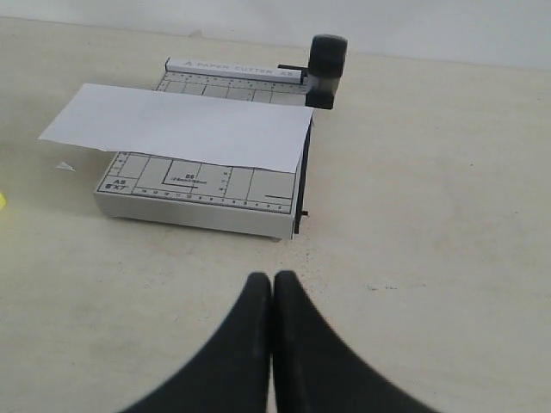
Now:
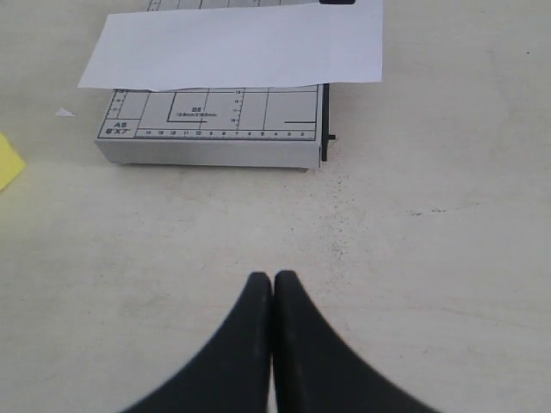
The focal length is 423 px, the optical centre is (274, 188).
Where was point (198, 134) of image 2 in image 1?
[188, 197]
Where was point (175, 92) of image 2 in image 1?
[172, 159]
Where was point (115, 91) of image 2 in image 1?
[119, 153]
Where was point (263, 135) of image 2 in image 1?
[245, 204]
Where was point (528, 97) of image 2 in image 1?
[469, 201]
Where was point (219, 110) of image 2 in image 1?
[209, 179]
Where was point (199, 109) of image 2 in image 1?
[192, 176]
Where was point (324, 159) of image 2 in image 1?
[296, 232]
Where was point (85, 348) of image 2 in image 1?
[53, 385]
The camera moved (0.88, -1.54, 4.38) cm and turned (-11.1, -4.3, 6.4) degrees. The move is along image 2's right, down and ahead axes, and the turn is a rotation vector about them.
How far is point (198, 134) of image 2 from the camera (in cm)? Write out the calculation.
In image 1: (188, 197)
Lens distortion: small
With the camera's turn undone = (188, 197) rotated by (11.1, 4.3, -6.4) degrees = (217, 123)
Parallax in x = 217 - 198 = 19 px
Pixels from centre = 217 - 274 = -57 px
Depth = (focal length * move right - pixels from centre * move ahead) / parallax = (423 * 0.88 - (-57) * 4.38) / 19 = (372.24 - (-249.66)) / 19 = 621.9 / 19 = 32.7 cm
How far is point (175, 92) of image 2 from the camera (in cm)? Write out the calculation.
In image 1: (172, 159)
Lens distortion: small
With the camera's turn undone = (172, 159) rotated by (11.1, 4.3, -6.4) degrees = (195, 86)
Parallax in x = 195 - 175 = 20 px
Pixels from centre = 195 - 274 = -79 px
Depth = (focal length * move right - pixels from centre * move ahead) / parallax = (423 * 0.88 - (-79) * 4.38) / 20 = (372.24 - (-346.02)) / 20 = 718.26 / 20 = 35.9 cm
